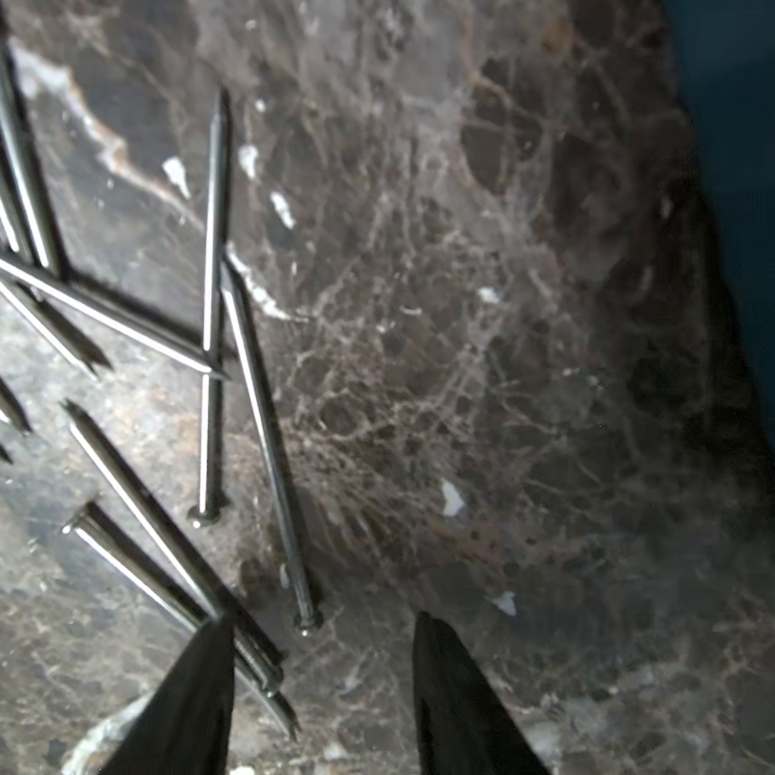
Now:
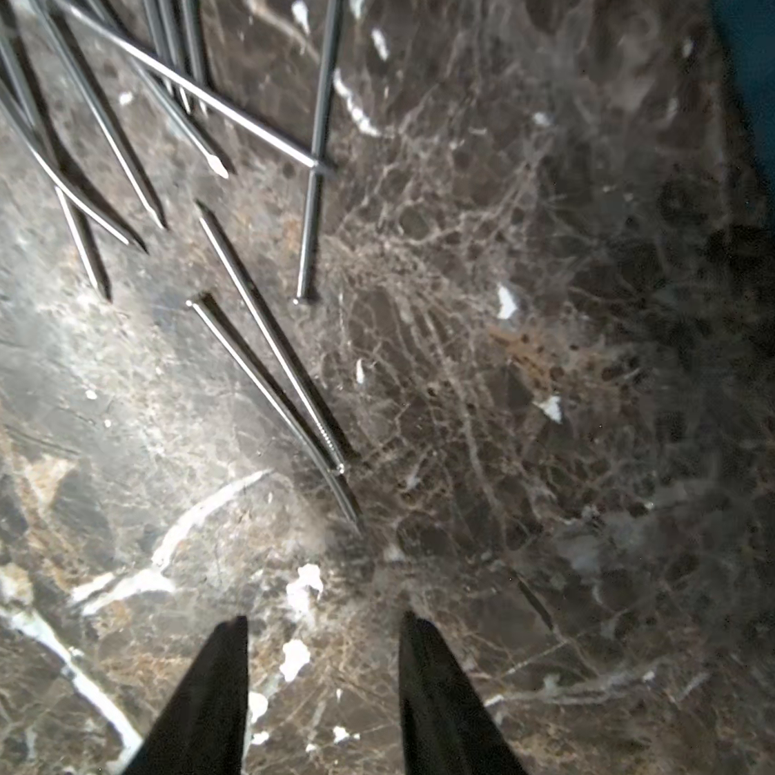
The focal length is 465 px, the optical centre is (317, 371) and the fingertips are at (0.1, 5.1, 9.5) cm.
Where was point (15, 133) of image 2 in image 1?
out of view
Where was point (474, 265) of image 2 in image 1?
[413, 460]
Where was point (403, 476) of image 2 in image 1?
[341, 678]
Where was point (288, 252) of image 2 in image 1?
[186, 454]
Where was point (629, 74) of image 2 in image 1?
[596, 240]
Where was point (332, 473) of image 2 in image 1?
[258, 684]
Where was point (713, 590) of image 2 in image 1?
[680, 763]
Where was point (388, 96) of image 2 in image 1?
[297, 272]
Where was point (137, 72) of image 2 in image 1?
out of view
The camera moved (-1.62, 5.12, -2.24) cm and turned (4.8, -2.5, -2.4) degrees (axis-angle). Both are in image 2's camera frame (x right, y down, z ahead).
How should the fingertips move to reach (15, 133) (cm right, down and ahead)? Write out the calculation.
Same point in image 1: out of view, so can't triangulate
Depth by eye ~ 11.5 cm
Right of the camera ~ -7.5 cm
Down from the camera ~ -5.5 cm
Offset = (right, down, depth) - fingertips = (-7.5, -5.5, 11.5) - (0.1, 5.1, 9.5) = (-7.6, -10.6, 2.0) cm
Between the fingers? no
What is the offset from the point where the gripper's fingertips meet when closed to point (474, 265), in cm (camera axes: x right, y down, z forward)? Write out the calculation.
Same point in image 1: (413, 460)
Lens distortion: small
Corrected for the turn = (413, 460) rotated by (-4.8, 2.5, 2.4) degrees = (432, 507)
Shift in y = 507 - 265 = 242 px
Pixels from centre = 507 - 371 = 136 px
Depth = (focal length * move down - pixels from centre * move ahead) / shift = (465 * 5.12 - 136 * (-2.24)) / 242 = (2380.8 - (-304.64)) / 242 = 2685.44 / 242 = 11.1 cm
Right of the camera = (x - centre x) * depth / focal length = (474 - 317) * 11.1 / 465 = 3.7 cm
Down from the camera = (y - centre y) * depth / focal length = (265 - 371) * 11.1 / 465 = -2.5 cm
Offset = (right, down, depth) - fingertips = (3.7, -2.5, 11.1) - (0.1, 5.1, 9.5) = (3.6, -7.6, 1.6) cm
Between the fingers? no
